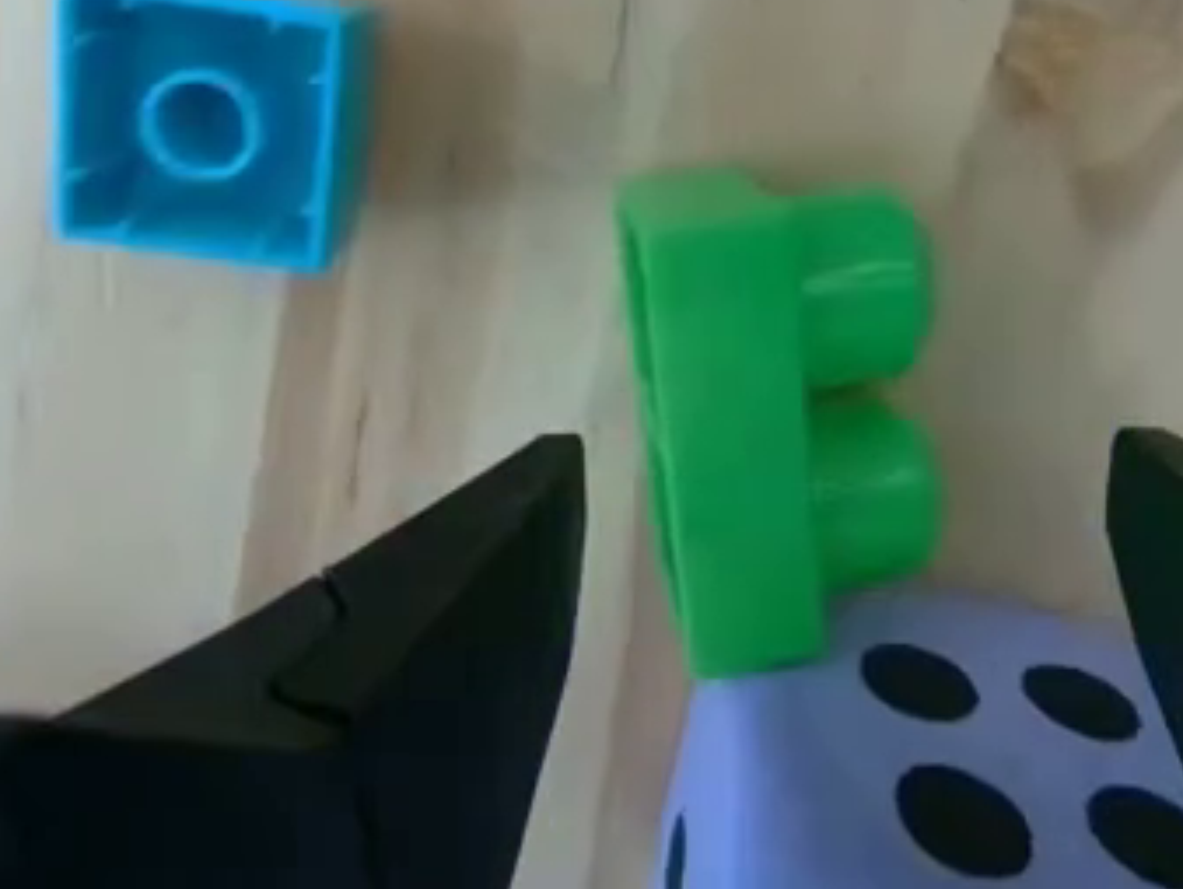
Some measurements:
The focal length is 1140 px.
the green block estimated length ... 64 millimeters
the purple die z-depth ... 143 millimeters
